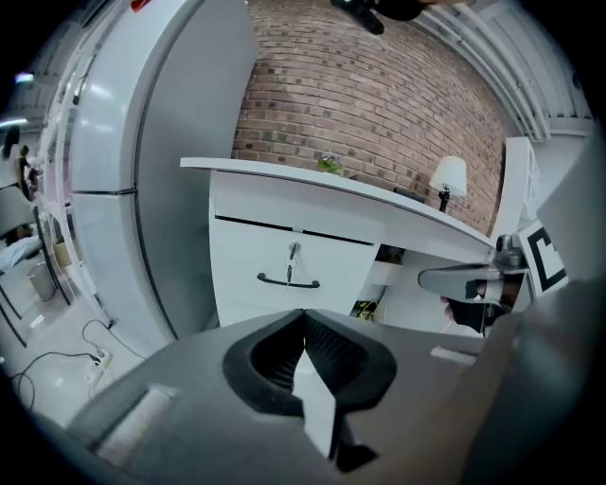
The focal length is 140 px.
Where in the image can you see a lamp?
(448, 176)

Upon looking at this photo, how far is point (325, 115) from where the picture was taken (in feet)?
1.950

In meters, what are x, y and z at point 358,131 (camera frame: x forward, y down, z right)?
(0.621, -0.582, 0.295)

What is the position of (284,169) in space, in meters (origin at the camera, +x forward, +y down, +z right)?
(0.156, -0.084, -0.021)

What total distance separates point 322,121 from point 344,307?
2.695 feet

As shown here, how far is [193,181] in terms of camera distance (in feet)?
1.315

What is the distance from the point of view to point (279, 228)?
24.2 cm

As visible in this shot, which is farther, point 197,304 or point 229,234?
point 197,304

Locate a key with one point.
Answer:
(293, 253)

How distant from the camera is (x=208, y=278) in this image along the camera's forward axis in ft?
2.001

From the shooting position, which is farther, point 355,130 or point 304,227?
point 355,130

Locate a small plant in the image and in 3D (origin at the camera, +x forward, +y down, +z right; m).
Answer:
[329,165], at (0.549, -0.315, 0.113)

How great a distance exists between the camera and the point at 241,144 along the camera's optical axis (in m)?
0.641

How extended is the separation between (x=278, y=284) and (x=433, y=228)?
1.130 feet

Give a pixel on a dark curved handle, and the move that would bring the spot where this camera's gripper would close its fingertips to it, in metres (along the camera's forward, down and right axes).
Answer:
[301, 285], offset (0.146, 0.028, -0.010)

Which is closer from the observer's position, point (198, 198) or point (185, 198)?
point (185, 198)

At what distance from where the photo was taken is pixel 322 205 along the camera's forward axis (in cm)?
22.9

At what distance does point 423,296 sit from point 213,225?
0.872 meters

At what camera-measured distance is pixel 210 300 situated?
0.640 m

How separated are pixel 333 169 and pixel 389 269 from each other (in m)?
0.632

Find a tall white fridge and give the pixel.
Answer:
[114, 189]

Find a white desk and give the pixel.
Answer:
(312, 185)

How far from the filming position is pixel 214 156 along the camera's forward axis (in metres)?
0.480
